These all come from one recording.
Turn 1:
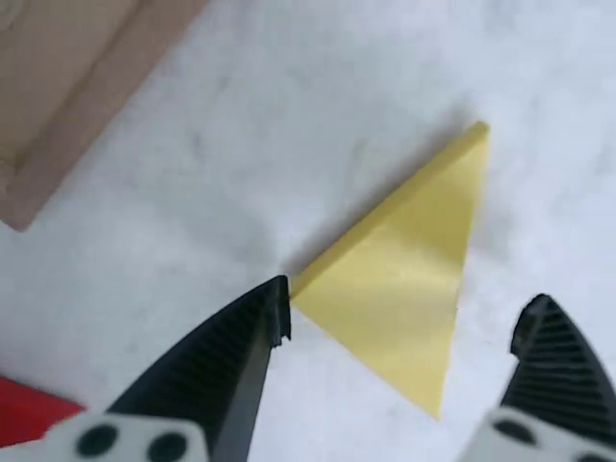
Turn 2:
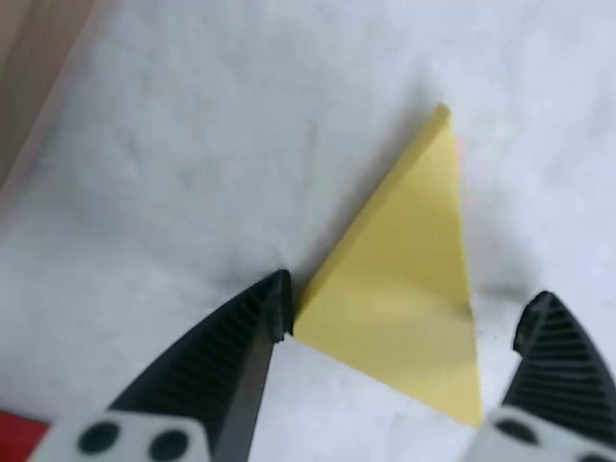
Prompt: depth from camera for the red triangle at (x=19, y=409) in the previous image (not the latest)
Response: Around 15.0 cm.

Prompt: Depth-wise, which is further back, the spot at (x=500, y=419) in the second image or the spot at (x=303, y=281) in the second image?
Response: The spot at (x=303, y=281) in the second image is further away.

